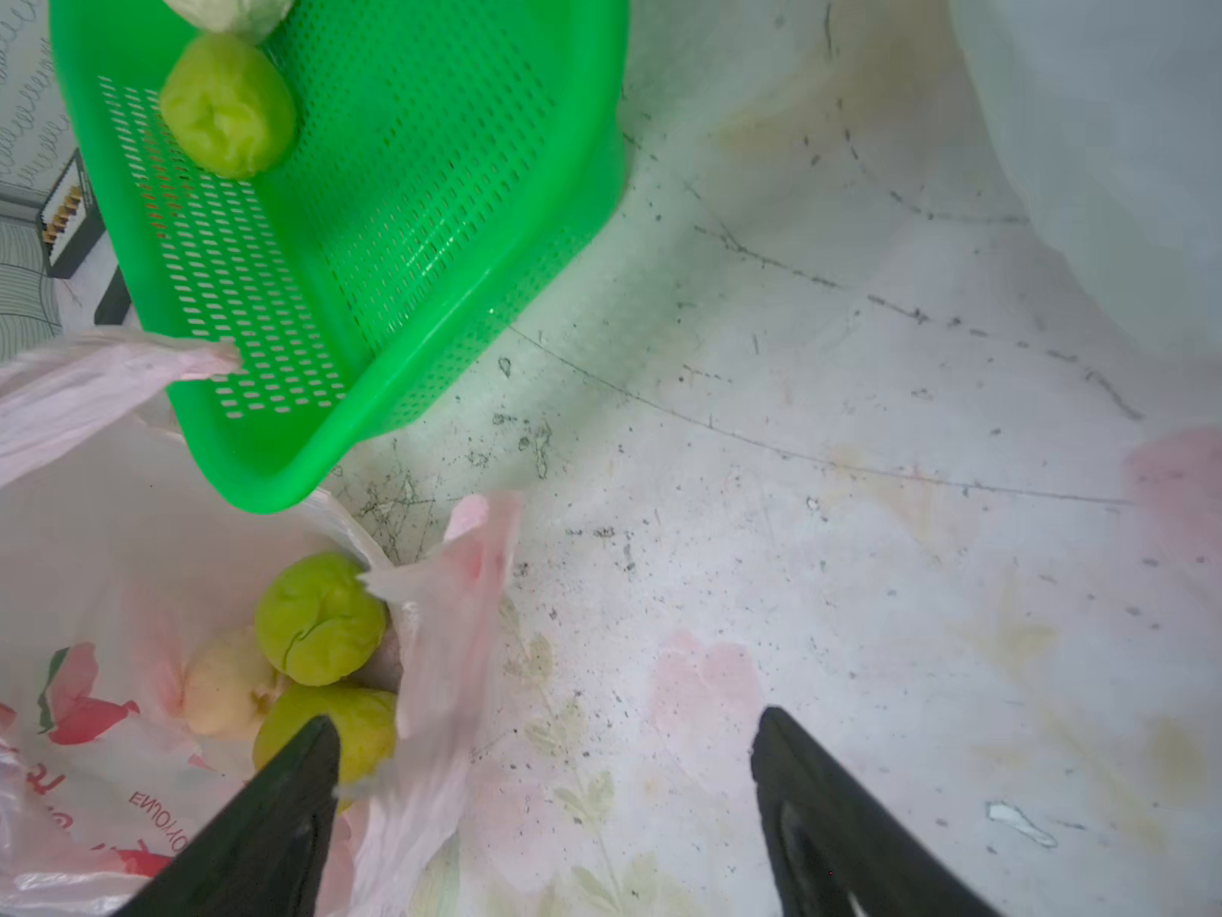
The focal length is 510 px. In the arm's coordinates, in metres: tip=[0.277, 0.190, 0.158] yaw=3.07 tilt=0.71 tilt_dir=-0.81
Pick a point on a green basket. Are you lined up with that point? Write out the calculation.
Green basket: pixel (361, 262)
Spot straight below the gripper: (726, 575)
Offset right in the picture ≈ -0.215 m
Offset up in the picture ≈ 0.154 m
Picture right, in the arm's axes = (cos(yaw), sin(yaw)) = (cos(3.07), sin(3.07)) = (-0.997, 0.072)
Picture up, in the arm's axes = (-sin(yaw), cos(yaw)) = (-0.072, -0.997)
Move = offset right × picture right + offset up × picture up = -0.215 × (-0.997, 0.072) + 0.154 × (-0.072, -0.997) = (0.203, -0.169) m
Target = tip + move = (0.277, 0.190) + (0.203, -0.169) = (0.480, 0.021) m
Distance to move = √(0.203² + (-0.169)²) = 0.264 m
Lined up (within 0.02 m)? 0.264 ≥ 0.02, so no
